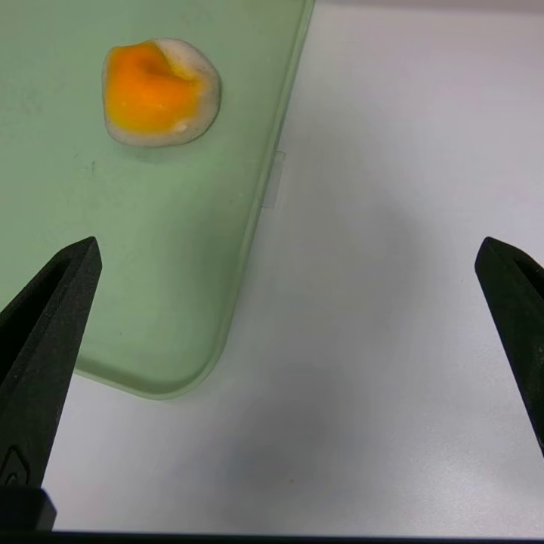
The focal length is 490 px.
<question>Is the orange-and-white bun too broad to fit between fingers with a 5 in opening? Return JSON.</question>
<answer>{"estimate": false}</answer>
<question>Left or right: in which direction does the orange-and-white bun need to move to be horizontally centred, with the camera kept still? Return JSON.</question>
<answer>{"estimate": "right"}</answer>
